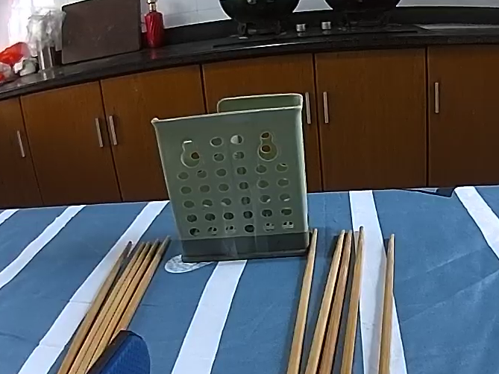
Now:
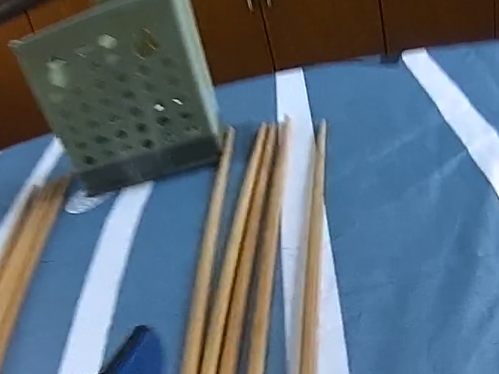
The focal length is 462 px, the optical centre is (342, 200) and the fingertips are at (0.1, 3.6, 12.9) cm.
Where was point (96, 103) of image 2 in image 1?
[215, 186]
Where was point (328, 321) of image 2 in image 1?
out of view
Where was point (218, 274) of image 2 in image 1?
[310, 335]
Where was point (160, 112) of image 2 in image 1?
[266, 205]
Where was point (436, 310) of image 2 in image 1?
out of view
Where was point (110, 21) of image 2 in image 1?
[242, 122]
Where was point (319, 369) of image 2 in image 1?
out of view
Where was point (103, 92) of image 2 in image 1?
[223, 179]
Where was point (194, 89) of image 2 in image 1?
[298, 192]
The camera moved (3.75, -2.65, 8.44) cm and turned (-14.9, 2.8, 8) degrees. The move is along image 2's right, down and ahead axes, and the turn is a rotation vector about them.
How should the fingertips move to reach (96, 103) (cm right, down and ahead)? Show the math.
Same point in image 1: (215, 186)
Lens distortion: too large to triangulate
Estimated depth ≈ 29.5 cm
Right of the camera ≈ -17.8 cm
Down from the camera ≈ -7.1 cm
From the fingertips = (right, down, depth) − fingertips = (-17.8, -7.1, 29.5) − (0.1, 3.6, 12.9) = (-17.9, -10.7, 16.6) cm
Between the fingers? no
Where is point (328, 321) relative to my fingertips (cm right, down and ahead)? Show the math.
Same point in image 1: out of view, so can't triangulate
Estimated depth ≈ 21.6 cm
Right of the camera = (x − centre x) × depth / focal length = (328 − 342) × 21.6 / 462 = -0.7 cm
Down from the camera = (y − centre y) × depth / focal length = (321 − 200) × 21.6 / 462 = 5.7 cm
From the fingertips = (right, down, depth) − fingertips = (-0.7, 5.7, 21.6) − (0.1, 3.6, 12.9) = (-0.8, 2.1, 8.7) cm
Between the fingers? no
